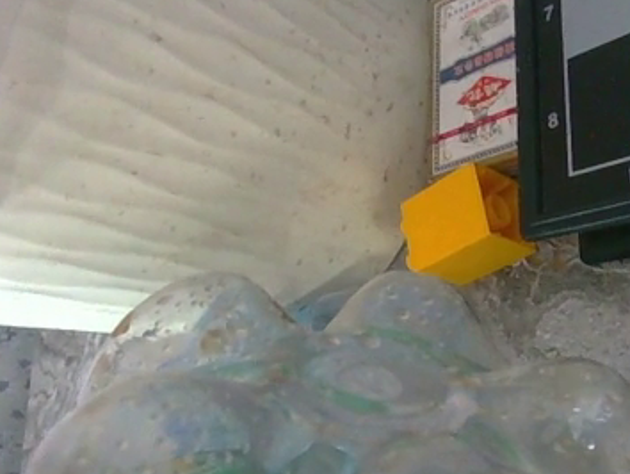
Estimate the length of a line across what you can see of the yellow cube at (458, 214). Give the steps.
Real size ≈ 4.4 cm
Edges: (448, 176), (477, 279)
Size in the image = √((477 - 448)² + (279 - 176)²) = 107 px
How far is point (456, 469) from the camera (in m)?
0.063
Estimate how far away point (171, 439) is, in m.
0.062
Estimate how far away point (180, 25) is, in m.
0.222
